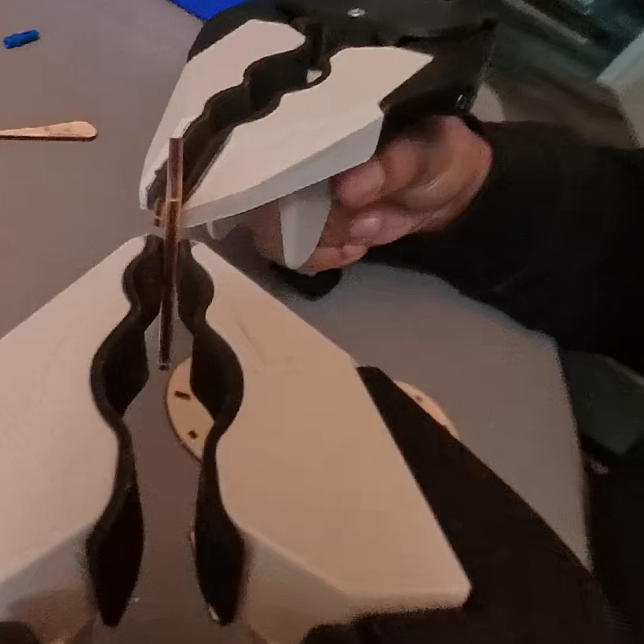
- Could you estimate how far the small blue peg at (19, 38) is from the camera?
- 0.30m.
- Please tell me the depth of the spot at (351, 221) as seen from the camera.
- 0.26m.
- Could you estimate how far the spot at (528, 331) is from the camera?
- 0.40m.
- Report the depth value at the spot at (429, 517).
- 0.08m.
